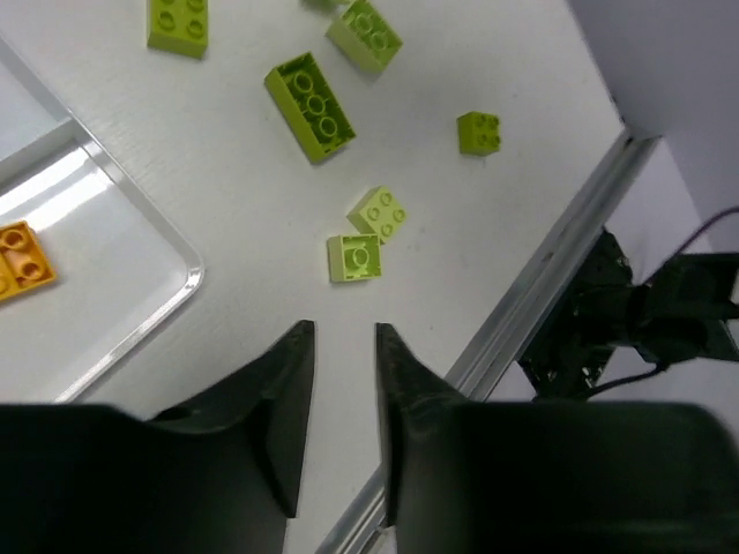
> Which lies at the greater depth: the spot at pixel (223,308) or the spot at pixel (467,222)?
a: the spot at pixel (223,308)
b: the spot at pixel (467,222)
b
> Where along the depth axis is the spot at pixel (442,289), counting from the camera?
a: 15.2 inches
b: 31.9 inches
a
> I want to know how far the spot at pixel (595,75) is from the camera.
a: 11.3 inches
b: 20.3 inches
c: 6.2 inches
b
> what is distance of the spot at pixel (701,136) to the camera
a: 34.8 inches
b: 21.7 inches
b
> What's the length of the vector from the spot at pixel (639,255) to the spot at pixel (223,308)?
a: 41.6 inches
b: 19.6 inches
b
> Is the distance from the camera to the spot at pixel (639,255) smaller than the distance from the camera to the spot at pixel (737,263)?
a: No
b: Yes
a
